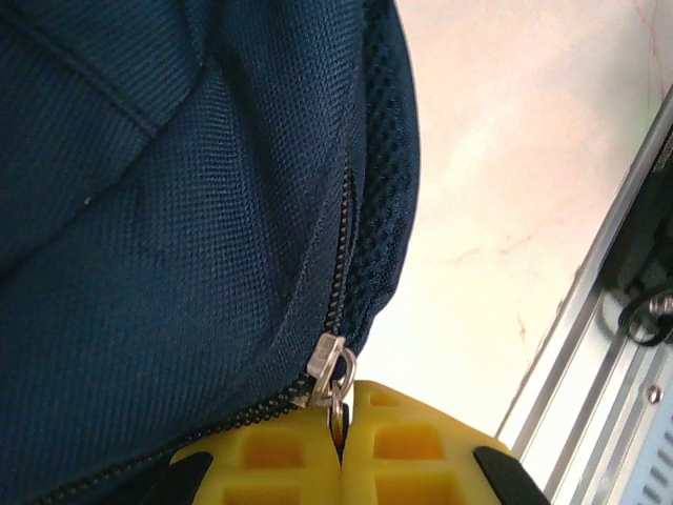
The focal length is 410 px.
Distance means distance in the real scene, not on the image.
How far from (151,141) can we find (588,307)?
229mm

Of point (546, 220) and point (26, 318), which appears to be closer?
point (26, 318)

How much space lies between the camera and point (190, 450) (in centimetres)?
6.4

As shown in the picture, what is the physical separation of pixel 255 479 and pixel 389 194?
6.2 centimetres

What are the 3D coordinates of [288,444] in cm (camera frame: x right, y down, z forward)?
(-0.8, 3.2, 6.8)

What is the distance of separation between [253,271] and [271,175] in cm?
1.7

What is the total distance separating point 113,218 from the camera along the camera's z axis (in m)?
0.066

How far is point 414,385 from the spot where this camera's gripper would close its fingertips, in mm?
93

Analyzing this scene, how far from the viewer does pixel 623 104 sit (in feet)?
0.781

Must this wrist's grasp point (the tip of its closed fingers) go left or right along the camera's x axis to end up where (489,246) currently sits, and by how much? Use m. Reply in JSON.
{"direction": "right", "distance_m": 0.071}

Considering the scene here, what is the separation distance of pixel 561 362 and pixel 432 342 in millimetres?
79

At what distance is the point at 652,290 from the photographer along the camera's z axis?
224mm

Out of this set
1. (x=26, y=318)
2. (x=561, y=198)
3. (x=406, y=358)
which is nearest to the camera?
(x=26, y=318)

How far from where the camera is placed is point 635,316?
22.0 centimetres

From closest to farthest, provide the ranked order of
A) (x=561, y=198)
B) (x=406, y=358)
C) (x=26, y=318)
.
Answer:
(x=26, y=318), (x=406, y=358), (x=561, y=198)

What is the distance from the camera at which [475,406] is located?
0.189 meters

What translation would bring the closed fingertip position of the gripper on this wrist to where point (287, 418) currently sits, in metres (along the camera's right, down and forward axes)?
(-0.011, -0.005, -0.020)

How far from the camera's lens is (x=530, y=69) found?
0.212 meters

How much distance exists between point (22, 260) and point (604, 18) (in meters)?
0.297

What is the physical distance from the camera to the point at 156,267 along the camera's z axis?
0.066 meters

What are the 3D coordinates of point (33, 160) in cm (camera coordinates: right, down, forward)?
(-4.7, -1.4, 6.3)

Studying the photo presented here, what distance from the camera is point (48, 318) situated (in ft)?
0.201

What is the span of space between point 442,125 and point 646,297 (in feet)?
0.488

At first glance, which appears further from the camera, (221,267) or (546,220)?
(546,220)

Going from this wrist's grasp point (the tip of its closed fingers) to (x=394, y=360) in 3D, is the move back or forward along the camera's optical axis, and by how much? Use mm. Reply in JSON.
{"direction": "forward", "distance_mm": 82}

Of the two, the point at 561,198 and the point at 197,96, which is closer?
the point at 197,96

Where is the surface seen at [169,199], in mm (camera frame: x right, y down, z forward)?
(-27, -8, 67)
